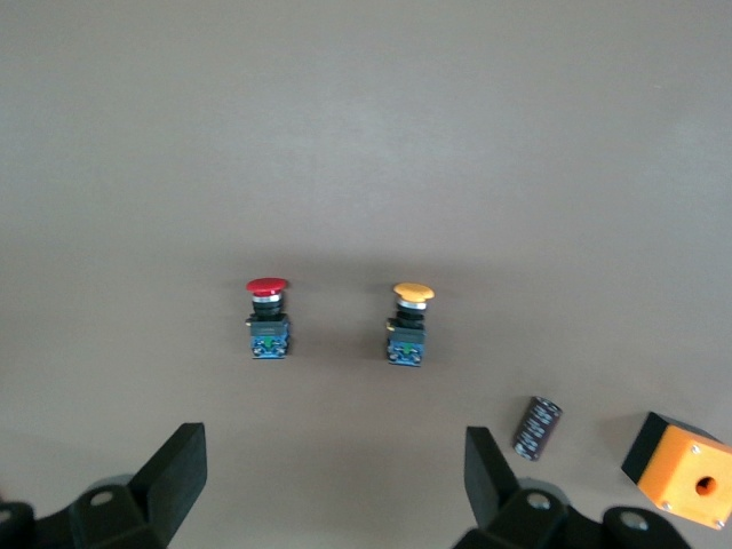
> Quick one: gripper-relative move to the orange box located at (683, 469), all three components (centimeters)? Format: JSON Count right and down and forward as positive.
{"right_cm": 31.8, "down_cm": 15.7, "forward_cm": 24.1}
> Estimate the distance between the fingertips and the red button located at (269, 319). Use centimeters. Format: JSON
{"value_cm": 28.8}
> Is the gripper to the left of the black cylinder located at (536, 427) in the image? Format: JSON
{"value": true}
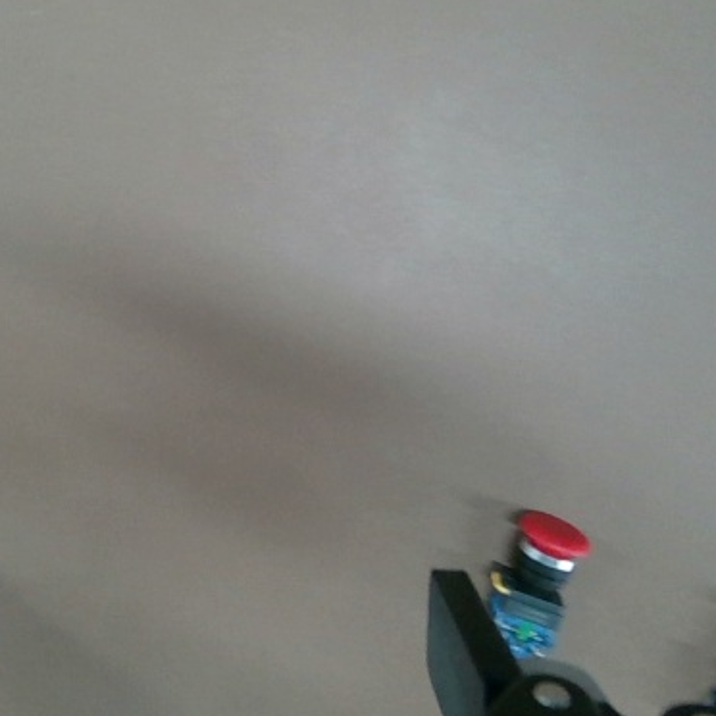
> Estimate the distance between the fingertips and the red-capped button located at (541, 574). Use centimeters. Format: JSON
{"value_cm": 30.1}
